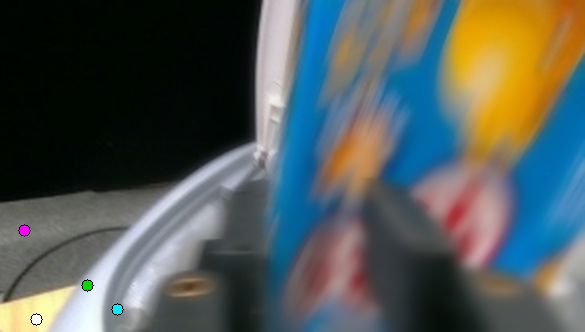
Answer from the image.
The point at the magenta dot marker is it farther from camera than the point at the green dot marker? Yes.
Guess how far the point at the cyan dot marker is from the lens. Roughly 13.0 cm.
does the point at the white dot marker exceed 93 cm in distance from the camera No.
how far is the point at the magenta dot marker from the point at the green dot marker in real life Roughly 144.2 cm.
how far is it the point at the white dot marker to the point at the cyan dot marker Roughly 33.3 cm.
